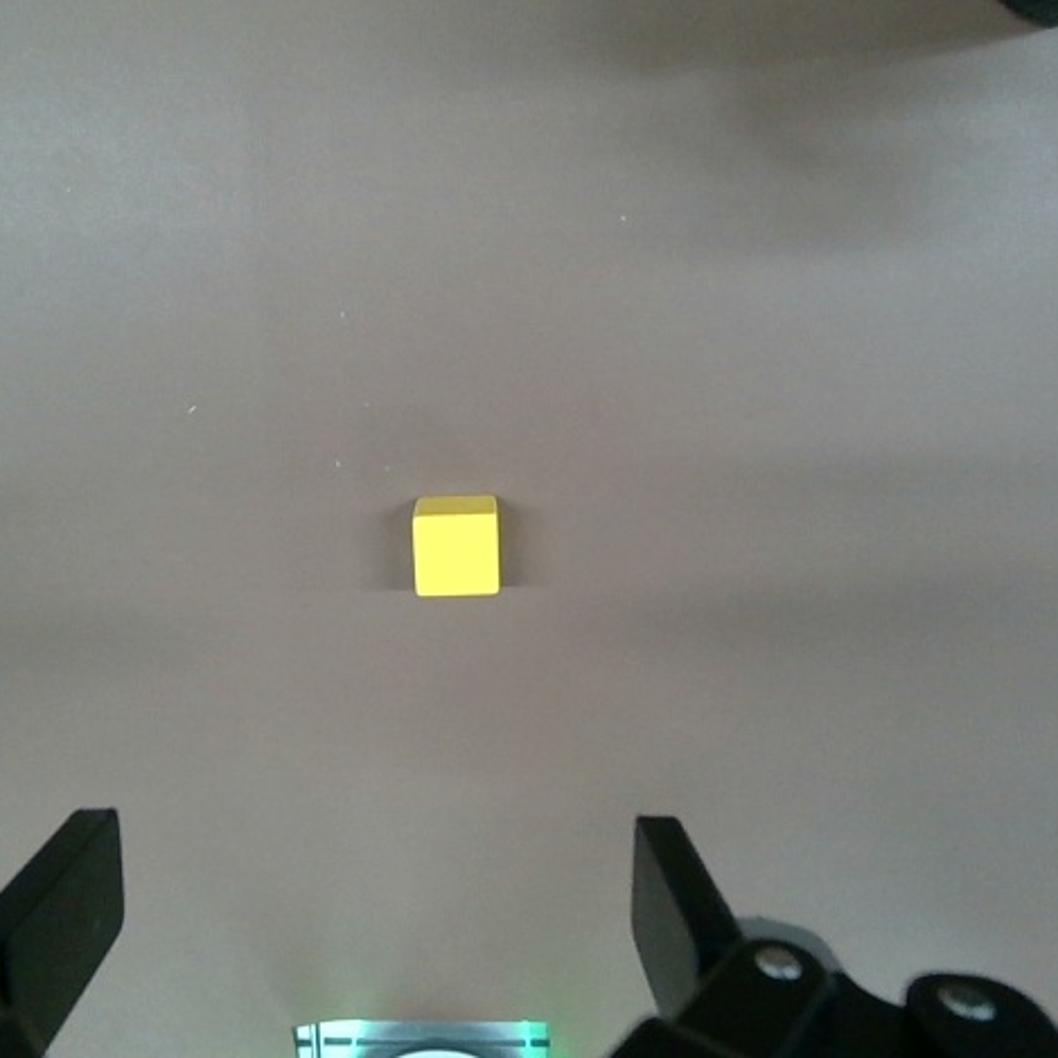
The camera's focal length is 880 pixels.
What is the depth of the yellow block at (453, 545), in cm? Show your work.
Real size: about 5.1 cm
Edge pixels: (411, 545), (499, 545)
Size in pixels = 499 - 411 = 88 px
Distance = focal length * real size / size in pixels = 880 * 5.1 / 88 = 51.0 cm
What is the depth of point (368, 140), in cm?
50.0
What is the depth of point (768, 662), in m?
0.57
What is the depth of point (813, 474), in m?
0.54
